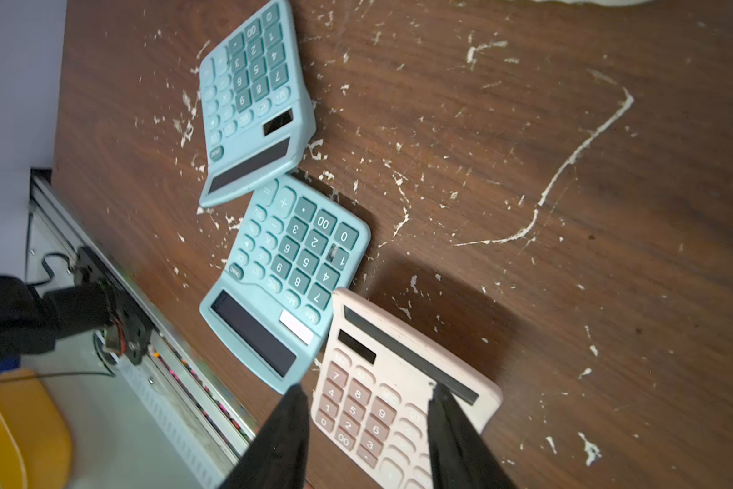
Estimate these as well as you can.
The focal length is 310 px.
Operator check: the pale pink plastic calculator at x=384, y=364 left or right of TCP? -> Right, that's it.
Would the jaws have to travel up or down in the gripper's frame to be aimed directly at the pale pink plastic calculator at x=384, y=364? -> Shift down.
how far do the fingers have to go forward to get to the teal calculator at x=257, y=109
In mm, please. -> Around 202 mm to go.
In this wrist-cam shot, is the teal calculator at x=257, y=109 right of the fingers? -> no
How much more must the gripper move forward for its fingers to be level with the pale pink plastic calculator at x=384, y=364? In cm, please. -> About 8.7 cm, forward only.
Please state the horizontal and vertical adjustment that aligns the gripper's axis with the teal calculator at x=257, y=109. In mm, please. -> It's 90 mm to the left and 58 mm up in the gripper's frame.
